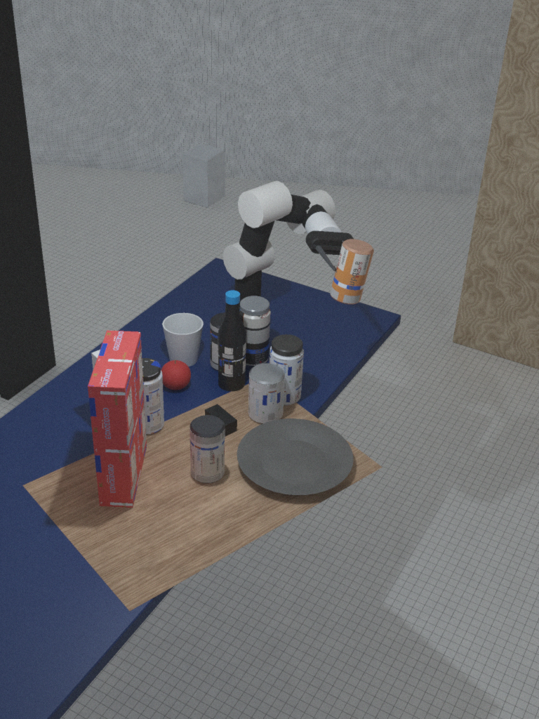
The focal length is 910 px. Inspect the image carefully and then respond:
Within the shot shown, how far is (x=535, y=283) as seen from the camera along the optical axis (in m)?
3.405

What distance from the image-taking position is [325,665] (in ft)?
7.910

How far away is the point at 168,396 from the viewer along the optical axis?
77.85 inches

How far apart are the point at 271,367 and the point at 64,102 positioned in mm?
3451

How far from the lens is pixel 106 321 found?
3.757m

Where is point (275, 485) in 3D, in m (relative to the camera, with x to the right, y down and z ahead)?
(0.011, 0.241, 1.737)

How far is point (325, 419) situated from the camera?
10.740ft

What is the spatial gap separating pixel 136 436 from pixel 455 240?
3106 millimetres

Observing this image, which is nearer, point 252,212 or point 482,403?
point 252,212

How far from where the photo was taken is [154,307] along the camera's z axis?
2278 millimetres

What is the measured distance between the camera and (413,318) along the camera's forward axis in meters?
3.863

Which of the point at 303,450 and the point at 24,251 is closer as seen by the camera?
the point at 303,450

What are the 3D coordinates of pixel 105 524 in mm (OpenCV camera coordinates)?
(-299, 300, 1655)

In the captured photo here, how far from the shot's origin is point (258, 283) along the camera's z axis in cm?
213.5

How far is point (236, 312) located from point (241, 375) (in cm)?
15.5

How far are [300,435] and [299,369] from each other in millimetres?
144
